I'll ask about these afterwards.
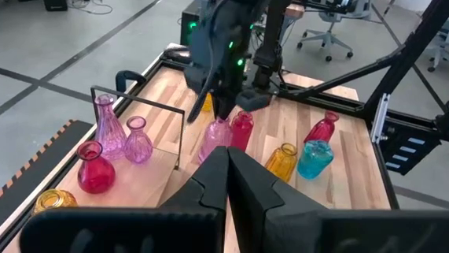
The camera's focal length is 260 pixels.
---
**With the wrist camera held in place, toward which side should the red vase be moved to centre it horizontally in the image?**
Right.

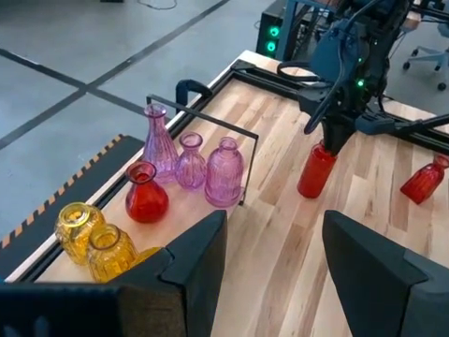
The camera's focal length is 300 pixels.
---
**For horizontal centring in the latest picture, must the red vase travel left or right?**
Left.

